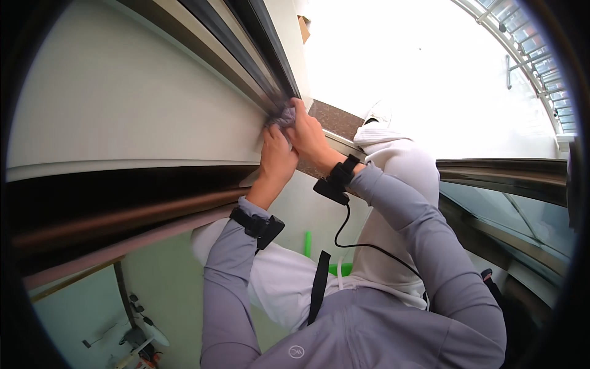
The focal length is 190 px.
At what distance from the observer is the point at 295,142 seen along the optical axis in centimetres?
33.7

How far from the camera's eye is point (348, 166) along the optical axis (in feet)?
0.978

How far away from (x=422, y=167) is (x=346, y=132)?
462mm

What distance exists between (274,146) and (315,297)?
0.334m

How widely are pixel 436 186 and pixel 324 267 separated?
13.09 inches

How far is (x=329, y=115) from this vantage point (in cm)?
71.0

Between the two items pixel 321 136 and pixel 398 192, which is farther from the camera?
pixel 321 136

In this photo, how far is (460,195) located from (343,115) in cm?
65.0

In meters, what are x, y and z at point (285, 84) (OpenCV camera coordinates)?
(-0.015, -0.167, 0.284)

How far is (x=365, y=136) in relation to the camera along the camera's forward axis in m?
0.541

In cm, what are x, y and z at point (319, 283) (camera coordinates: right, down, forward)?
(5.9, 23.0, 39.8)

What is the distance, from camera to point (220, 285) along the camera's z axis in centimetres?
25.7

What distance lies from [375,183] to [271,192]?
173 millimetres

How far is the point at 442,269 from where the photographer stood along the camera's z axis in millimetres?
159

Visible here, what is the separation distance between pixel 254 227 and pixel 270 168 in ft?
0.350

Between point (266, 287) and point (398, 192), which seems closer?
point (398, 192)

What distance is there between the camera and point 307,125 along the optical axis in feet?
1.049

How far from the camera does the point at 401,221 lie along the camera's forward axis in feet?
0.844

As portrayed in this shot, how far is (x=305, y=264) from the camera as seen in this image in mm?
437

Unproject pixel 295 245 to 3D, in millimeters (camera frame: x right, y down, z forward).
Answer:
(5, 258, 771)
